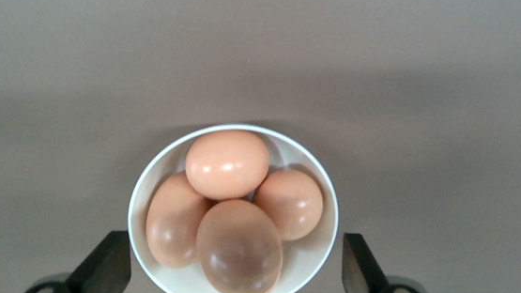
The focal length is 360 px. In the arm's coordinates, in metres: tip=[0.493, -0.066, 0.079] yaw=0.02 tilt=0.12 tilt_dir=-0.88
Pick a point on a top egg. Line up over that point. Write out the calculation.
Top egg: at (227, 164)
Spot straight below the gripper: (237, 207)
Error right in the picture ≈ -0.005 m
Error up in the picture ≈ 0.020 m
Picture right, in the arm's axes = (cos(yaw), sin(yaw)) = (cos(0.02), sin(0.02)) = (1.000, 0.020)
Picture up, in the arm's axes = (-sin(yaw), cos(yaw)) = (-0.020, 1.000)
Move = error right × picture right + error up × picture up = -0.005 × (1.000, 0.020) + 0.020 × (-0.020, 1.000) = (-0.005, 0.020) m
Target = tip + move = (0.493, -0.066) + (-0.005, 0.020) = (0.488, -0.046) m
Distance to move = √((-0.005)² + 0.020²) = 0.021 m
Lined up to begin with (within 0.02 m)? 0.021 ≥ 0.02, so no
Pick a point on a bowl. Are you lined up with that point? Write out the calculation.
Bowl: at (313, 267)
Spot straight below the gripper: (237, 207)
Error right in the picture ≈ 0.045 m
Error up in the picture ≈ -0.048 m
Picture right, in the arm's axes = (cos(yaw), sin(yaw)) = (cos(0.02), sin(0.02)) = (1.000, 0.020)
Picture up, in the arm's axes = (-sin(yaw), cos(yaw)) = (-0.020, 1.000)
Move = error right × picture right + error up × picture up = 0.045 × (1.000, 0.020) + (-0.048) × (-0.020, 1.000) = (0.046, -0.047) m
Target = tip + move = (0.493, -0.066) + (0.046, -0.047) = (0.539, -0.113) m
Distance to move = √(0.046² + (-0.047)²) = 0.066 m
Lined up (within 0.02 m)? 0.066 ≥ 0.02, so no
